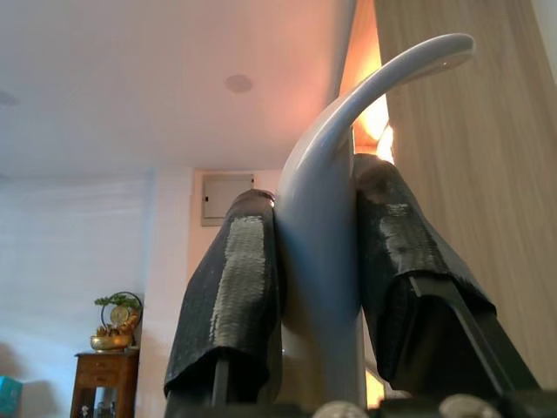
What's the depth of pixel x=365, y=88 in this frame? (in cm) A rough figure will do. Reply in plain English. The depth is 8 centimetres.
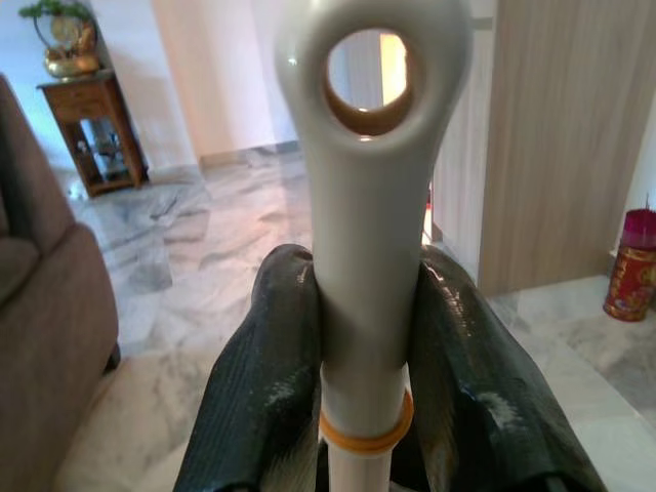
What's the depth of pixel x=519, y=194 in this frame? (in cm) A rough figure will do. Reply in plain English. The depth is 110 centimetres.
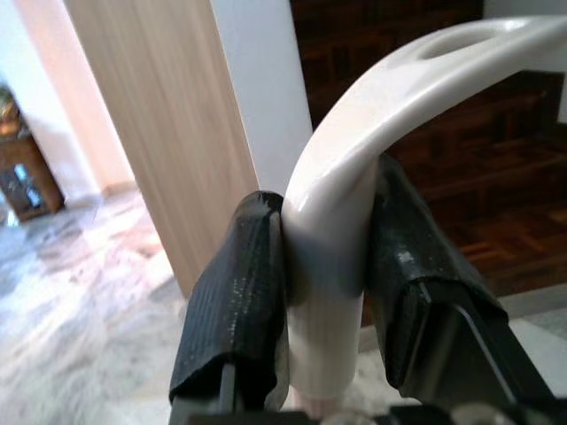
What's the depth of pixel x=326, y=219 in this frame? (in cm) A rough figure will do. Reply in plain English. The depth is 7 centimetres.
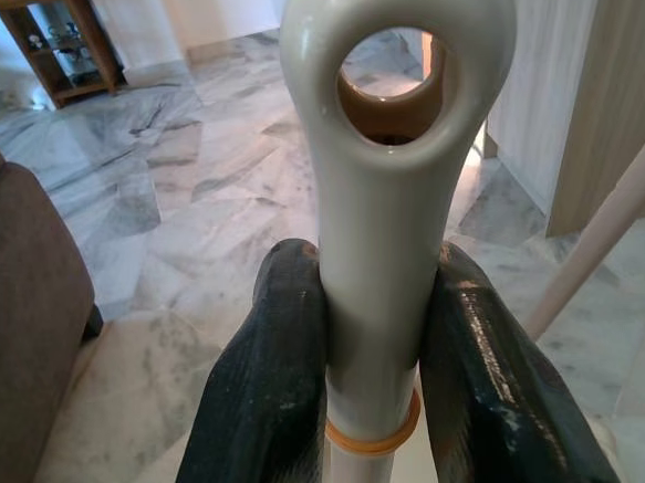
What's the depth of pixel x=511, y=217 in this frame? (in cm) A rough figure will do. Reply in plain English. The depth is 110 centimetres.
